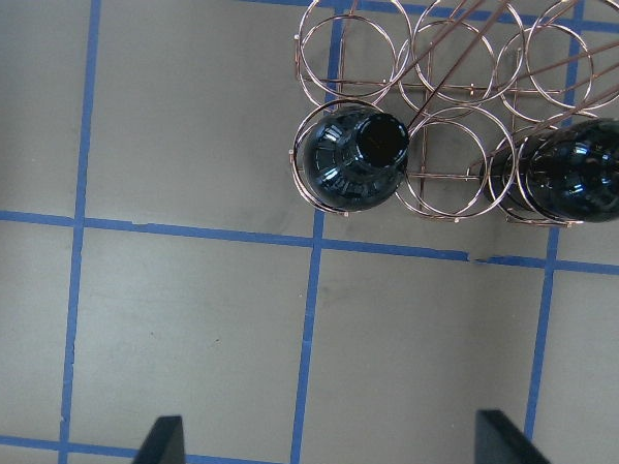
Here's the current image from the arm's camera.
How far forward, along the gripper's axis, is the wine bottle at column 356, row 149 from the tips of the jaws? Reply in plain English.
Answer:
Still 8.1 cm.
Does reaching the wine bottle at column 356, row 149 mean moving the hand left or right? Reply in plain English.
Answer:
Right, that's it.
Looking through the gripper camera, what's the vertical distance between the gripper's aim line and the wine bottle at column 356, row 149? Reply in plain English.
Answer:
10.0 cm up in the tool frame.
